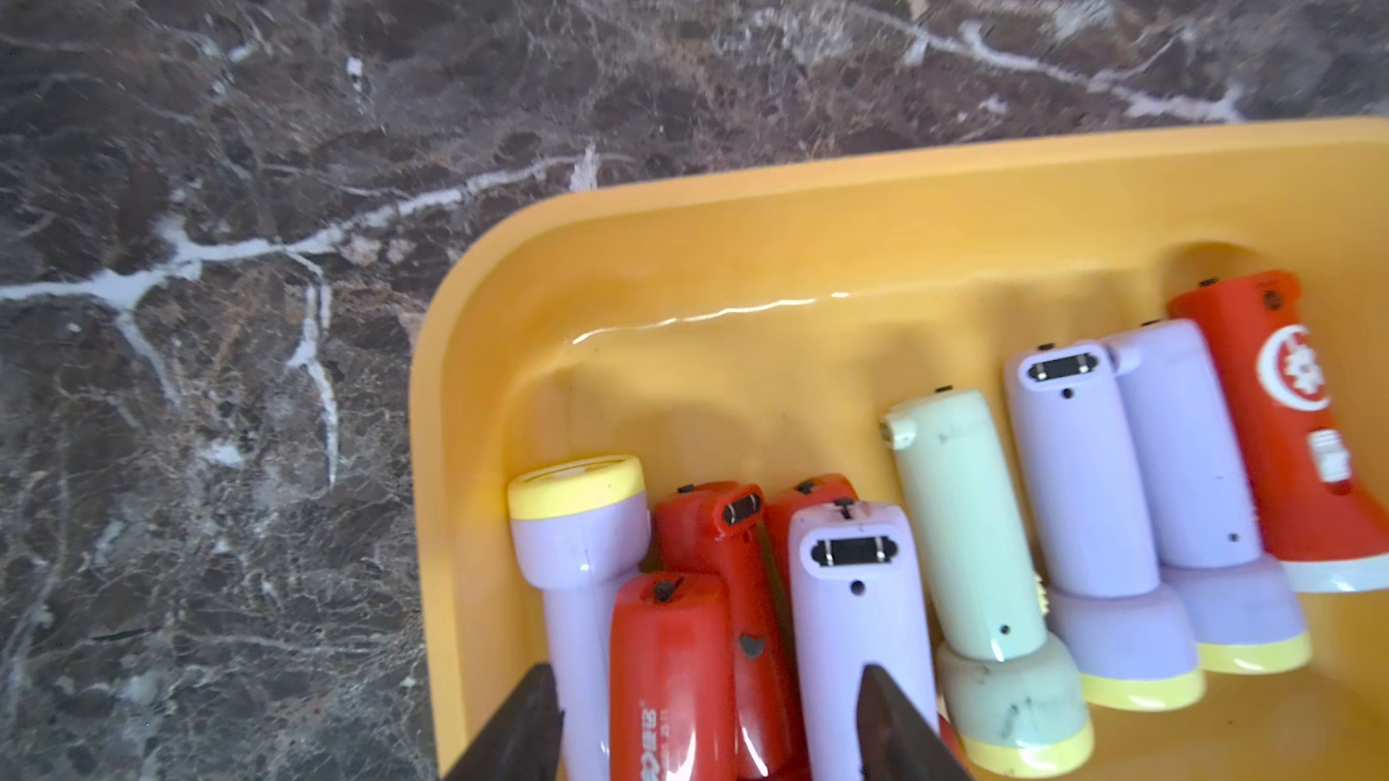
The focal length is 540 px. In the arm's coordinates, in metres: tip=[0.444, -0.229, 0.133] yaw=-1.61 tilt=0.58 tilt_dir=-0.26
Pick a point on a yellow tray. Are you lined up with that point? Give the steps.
Yellow tray: pixel (699, 322)
Where the gripper would land: (680, 600)
Offset right in the picture: about 0.013 m
Offset up in the picture: about 0.085 m
Picture right, in the arm's axes = (cos(yaw), sin(yaw)) = (cos(-1.61), sin(-1.61)) = (-0.039, -0.999)
Picture up, in the arm's axes = (-sin(yaw), cos(yaw)) = (0.999, -0.039)
Move = offset right * picture right + offset up * picture up = 0.013 * (-0.039, -0.999) + 0.085 * (0.999, -0.039) = (0.084, -0.016) m
Goal = tip + move = (0.444, -0.229) + (0.084, -0.016) = (0.528, -0.245) m
Length of the move = sqrt(0.084^2 + (-0.016)^2) = 0.086 m
Lined up (within 0.02 m)? 0.086 >= 0.02, so no
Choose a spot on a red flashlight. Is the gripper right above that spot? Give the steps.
Red flashlight: pixel (704, 519)
Where the gripper would land: (680, 600)
Offset right in the picture: about 0.010 m
Offset up in the picture: about 0.016 m
Picture right, in the arm's axes = (cos(yaw), sin(yaw)) = (cos(-1.61), sin(-1.61)) = (-0.039, -0.999)
Picture up, in the arm's axes = (-sin(yaw), cos(yaw)) = (0.999, -0.039)
Move = offset right * picture right + offset up * picture up = 0.010 * (-0.039, -0.999) + 0.016 * (0.999, -0.039) = (0.016, -0.011) m
Goal = tip + move = (0.444, -0.229) + (0.016, -0.011) = (0.460, -0.240) m
Length of the move = sqrt(0.016^2 + (-0.011)^2) = 0.019 m
Lined up (within 0.02 m)? 0.019 < 0.02, so yes
